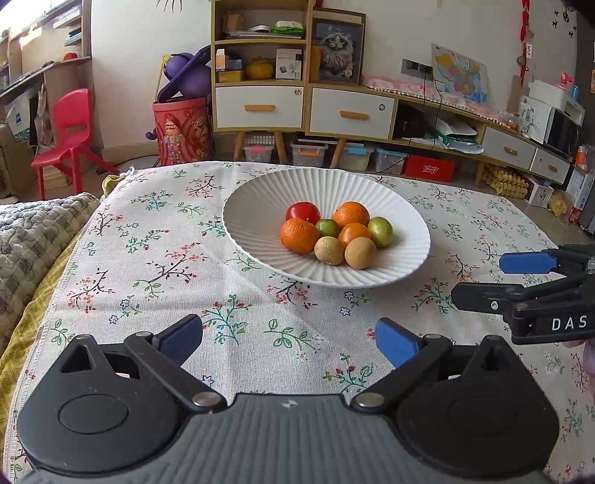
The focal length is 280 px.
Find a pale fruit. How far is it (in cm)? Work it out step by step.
Location: (360, 252)
Opposite edges: (360, 236), (360, 269)
Size in pixels = 269 − 236 = 33 px
Physical size ≈ 2.7 cm
Depth = focal length × physical size / size in pixels = 280 × 2.7 / 33 = 22.9 cm
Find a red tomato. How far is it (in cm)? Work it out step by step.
Location: (304, 210)
Opposite edges: (287, 209), (320, 214)
Size in pixels = √((320 − 287)² + (214 − 209)²) = 33 px
Physical size ≈ 3.4 cm
Depth = focal length × physical size / size in pixels = 280 × 3.4 / 33 = 28.8 cm
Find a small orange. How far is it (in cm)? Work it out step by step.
Location: (298, 234)
Opposite edges: (281, 227), (315, 243)
Size in pixels = √((315 − 281)² + (243 − 227)²) = 38 px
Physical size ≈ 3.4 cm
Depth = focal length × physical size / size in pixels = 280 × 3.4 / 38 = 25.1 cm
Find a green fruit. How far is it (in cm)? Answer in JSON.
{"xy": [381, 229], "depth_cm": 25.8}
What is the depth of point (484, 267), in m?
0.287
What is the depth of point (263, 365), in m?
0.187
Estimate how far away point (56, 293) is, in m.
0.204
